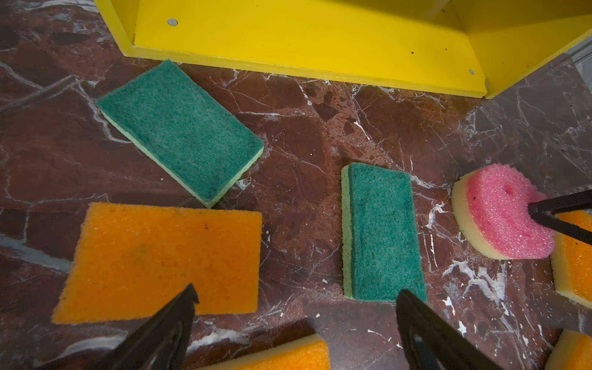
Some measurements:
Is the green-topped sponge positioned to the left or right of the gripper in this frame?
(A) right
(B) left
Answer:
A
How far ahead along the tool axis is the green-topped sponge from the TCP?
(A) 2.3 inches
(B) 3.6 inches
Answer:
B
